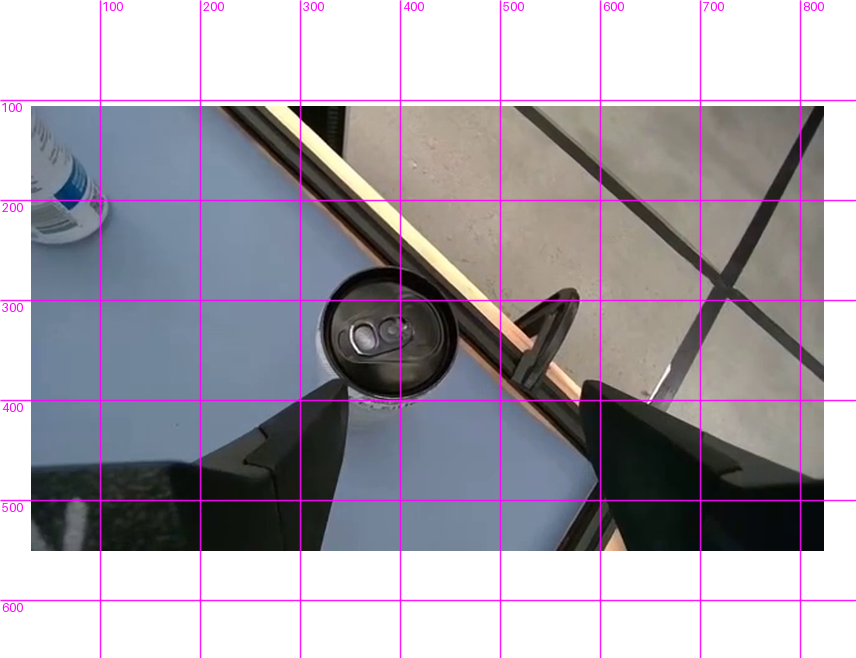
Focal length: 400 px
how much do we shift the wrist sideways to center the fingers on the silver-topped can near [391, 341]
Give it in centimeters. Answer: left by 2.7
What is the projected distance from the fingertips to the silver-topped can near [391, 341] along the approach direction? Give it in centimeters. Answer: 4.7
